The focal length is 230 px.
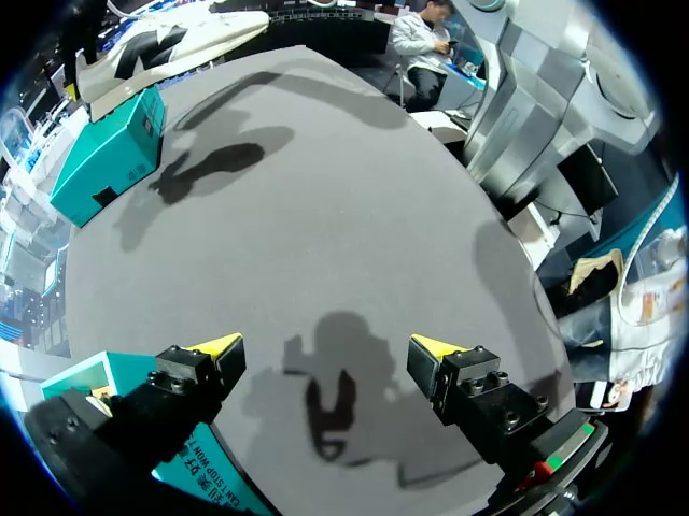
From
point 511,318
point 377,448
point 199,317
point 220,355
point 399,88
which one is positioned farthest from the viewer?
point 399,88

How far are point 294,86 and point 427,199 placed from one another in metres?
0.484

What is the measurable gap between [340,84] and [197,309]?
64.8 cm

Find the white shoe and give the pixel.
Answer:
[173, 44]

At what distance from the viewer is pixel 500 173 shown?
579 mm

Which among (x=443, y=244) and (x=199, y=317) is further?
(x=443, y=244)

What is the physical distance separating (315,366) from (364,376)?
0.205 feet

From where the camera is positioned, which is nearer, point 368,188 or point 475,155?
point 368,188

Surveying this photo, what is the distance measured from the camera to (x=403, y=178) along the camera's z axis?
38.1cm

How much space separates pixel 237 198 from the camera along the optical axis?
0.344m

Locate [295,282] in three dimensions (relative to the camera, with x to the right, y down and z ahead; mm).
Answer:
(-54, 35, 299)

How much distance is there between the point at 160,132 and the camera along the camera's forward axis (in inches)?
16.33

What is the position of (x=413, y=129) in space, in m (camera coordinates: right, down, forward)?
(0.180, -0.294, 0.447)

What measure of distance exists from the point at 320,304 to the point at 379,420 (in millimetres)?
177

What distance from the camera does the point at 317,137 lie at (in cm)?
41.0

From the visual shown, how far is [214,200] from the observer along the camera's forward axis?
0.341 m

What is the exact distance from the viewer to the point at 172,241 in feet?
1.008

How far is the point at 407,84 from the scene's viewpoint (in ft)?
4.206
